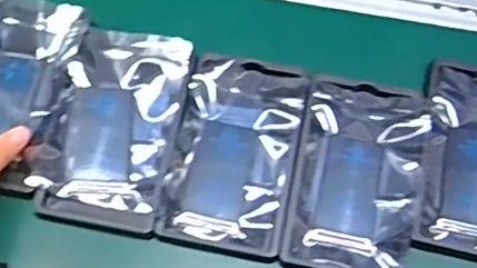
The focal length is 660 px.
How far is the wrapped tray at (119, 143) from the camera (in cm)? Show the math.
Edge pixels: (134, 33), (85, 224)
Physical size ≈ 15.5 cm
Apparent size = √((134 − 85)² + (224 − 33)²) = 197 px
Depth = focal length × physical size / apparent size = 660 × 15.5 / 197 = 51.9 cm
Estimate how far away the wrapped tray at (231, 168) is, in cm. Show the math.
Edge pixels: (249, 59), (213, 248)
Physical size ≈ 15.1 cm
Apparent size = √((249 − 213)² + (248 − 59)²) = 192 px
Depth = focal length × physical size / apparent size = 660 × 15.1 / 192 = 51.9 cm
